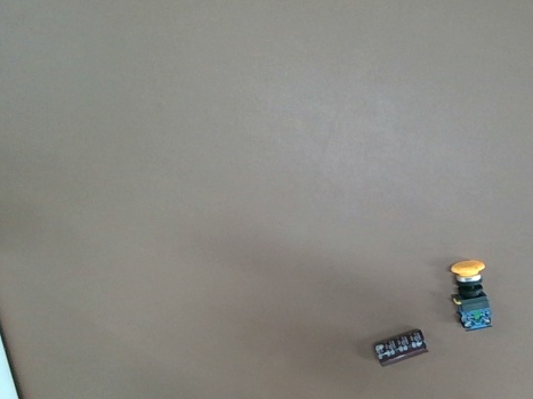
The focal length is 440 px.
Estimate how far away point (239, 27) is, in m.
0.522
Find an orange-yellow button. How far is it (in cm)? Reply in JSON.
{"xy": [468, 268], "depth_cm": 52.0}
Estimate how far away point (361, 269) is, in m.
0.555
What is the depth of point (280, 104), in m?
0.532
